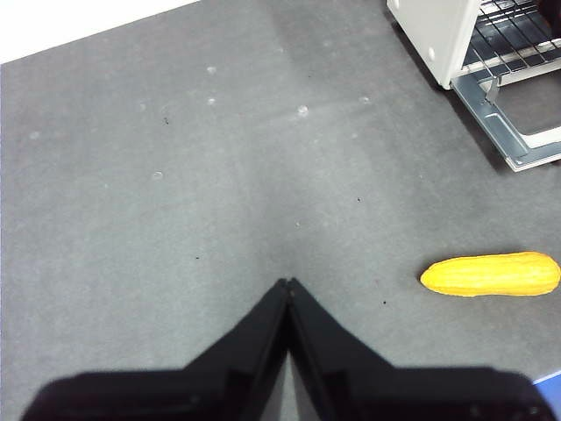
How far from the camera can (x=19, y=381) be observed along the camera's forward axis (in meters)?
0.453

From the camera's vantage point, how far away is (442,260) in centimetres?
45.7

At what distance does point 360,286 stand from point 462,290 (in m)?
0.106

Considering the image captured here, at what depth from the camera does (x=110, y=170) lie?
586 millimetres

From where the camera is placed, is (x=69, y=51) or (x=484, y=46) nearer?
(x=484, y=46)

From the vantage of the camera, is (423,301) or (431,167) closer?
(423,301)

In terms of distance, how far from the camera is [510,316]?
1.373ft

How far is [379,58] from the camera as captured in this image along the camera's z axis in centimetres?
62.5

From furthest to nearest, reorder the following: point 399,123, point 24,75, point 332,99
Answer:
point 24,75 → point 332,99 → point 399,123

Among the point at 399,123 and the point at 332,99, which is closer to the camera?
the point at 399,123

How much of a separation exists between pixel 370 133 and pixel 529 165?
0.197m

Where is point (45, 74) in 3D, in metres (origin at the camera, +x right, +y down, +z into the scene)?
(-0.432, -0.245, 0.714)

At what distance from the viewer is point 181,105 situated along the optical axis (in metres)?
0.633

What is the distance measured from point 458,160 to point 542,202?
107mm

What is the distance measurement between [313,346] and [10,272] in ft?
1.887

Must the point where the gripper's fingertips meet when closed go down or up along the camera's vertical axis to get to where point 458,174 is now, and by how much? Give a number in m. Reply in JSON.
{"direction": "up", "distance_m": 0.077}

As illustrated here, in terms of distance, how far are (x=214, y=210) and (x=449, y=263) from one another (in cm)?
29.4

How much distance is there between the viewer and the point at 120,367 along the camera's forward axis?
0.446 meters

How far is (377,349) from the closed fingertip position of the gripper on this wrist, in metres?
0.333

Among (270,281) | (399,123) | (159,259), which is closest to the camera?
(270,281)

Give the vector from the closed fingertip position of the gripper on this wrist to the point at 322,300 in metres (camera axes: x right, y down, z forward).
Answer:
(0.039, 0.072, 0.330)

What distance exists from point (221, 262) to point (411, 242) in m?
0.231

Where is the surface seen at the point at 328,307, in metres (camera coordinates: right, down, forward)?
(0.047, 0.109, 0.449)

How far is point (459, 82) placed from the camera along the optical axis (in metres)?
0.530

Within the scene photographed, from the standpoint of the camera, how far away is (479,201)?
0.486 meters

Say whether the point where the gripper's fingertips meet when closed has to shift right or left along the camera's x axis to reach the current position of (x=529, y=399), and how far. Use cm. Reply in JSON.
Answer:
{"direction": "right", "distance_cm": 3.0}

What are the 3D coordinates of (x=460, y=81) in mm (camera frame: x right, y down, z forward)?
(231, -173, 532)
